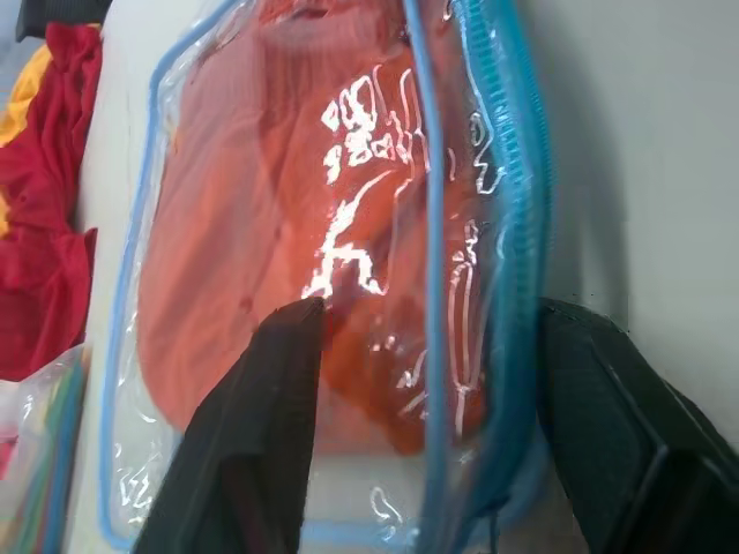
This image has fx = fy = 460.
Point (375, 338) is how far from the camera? 104 millimetres
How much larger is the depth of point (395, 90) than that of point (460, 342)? 27 millimetres
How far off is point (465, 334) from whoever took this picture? 85 millimetres
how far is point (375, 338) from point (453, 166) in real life 41 millimetres
